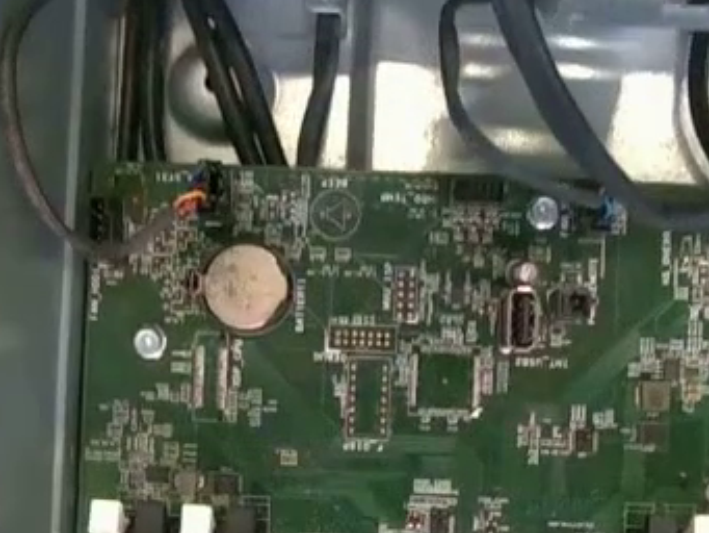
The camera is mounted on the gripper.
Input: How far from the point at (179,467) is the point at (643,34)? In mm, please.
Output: The distance of the point at (643,34) from the point at (179,467) is about 162 mm.
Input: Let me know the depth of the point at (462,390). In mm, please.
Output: The distance from the camera to the point at (462,390) is 198 mm.
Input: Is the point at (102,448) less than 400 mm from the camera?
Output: yes
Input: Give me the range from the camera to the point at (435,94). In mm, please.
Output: The point at (435,94) sits 220 mm from the camera.
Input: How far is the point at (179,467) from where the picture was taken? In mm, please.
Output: By my estimate, the point at (179,467) is 200 mm from the camera.
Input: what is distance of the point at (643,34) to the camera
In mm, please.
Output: The distance from the camera to the point at (643,34) comes out to 218 mm.
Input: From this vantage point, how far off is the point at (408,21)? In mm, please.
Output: Measured from the camera, the point at (408,21) is 222 mm away.
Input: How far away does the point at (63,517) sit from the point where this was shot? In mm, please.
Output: The camera depth at the point at (63,517) is 195 mm.
